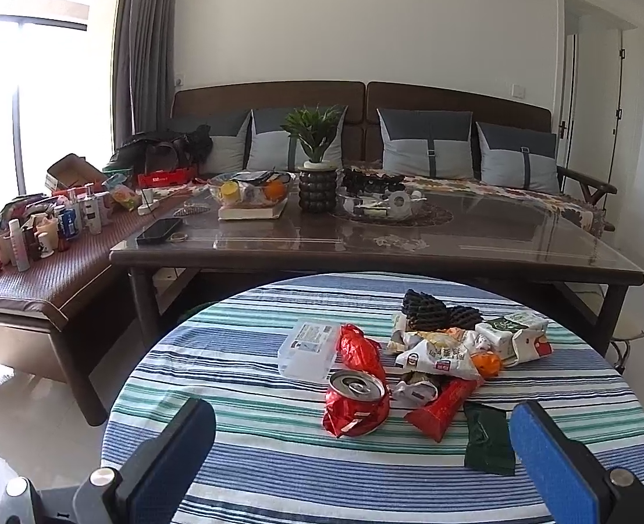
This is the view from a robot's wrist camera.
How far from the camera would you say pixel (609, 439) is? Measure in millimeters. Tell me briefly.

Maybe 268 millimeters.

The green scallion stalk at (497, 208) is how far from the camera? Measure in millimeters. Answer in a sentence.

I can't tell, because I don't see any green scallion stalk.

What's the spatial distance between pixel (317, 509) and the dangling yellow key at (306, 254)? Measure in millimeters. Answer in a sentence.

I can't see the dangling yellow key here.

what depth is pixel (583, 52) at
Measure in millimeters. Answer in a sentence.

Its depth is about 2313 millimeters.

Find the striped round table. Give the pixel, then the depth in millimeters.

(368, 521), 231 millimeters

